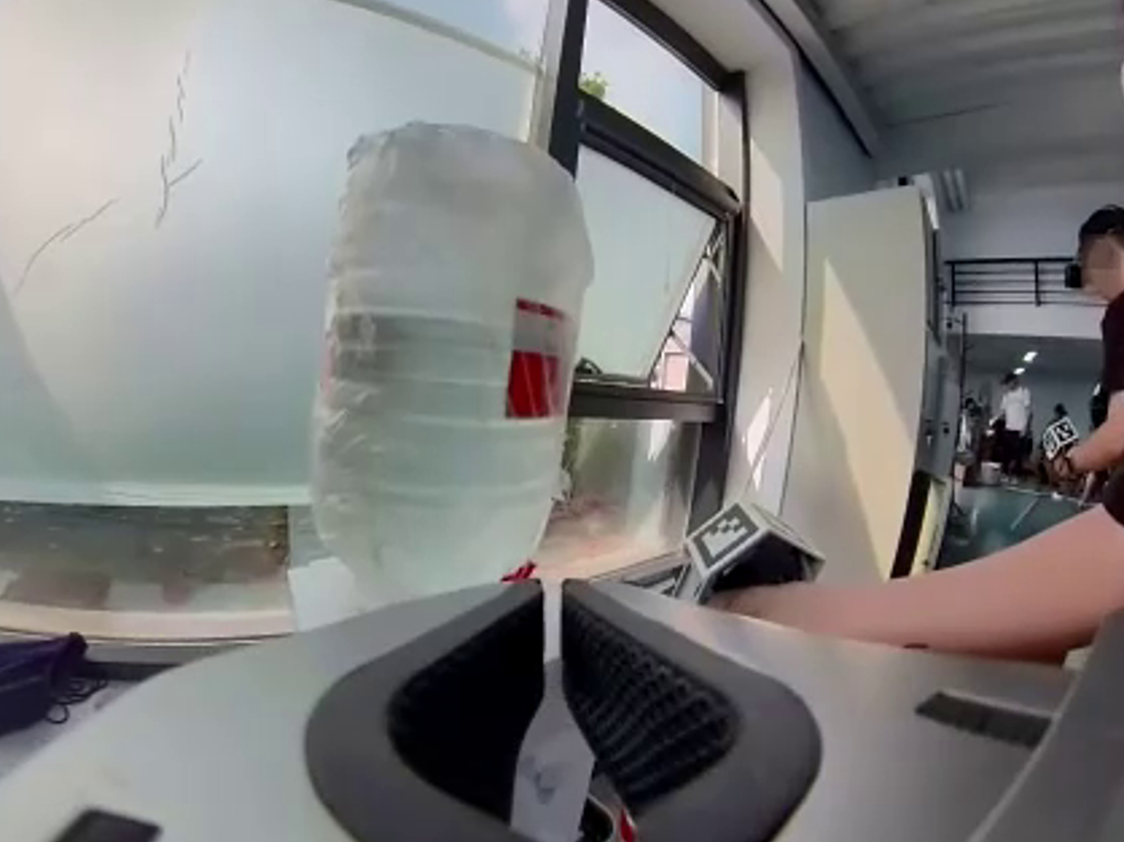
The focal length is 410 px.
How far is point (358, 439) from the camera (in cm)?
30.2
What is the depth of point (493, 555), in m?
0.35
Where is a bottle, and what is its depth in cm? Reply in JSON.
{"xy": [453, 361], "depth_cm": 30.8}
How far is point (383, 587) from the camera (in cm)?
31.7
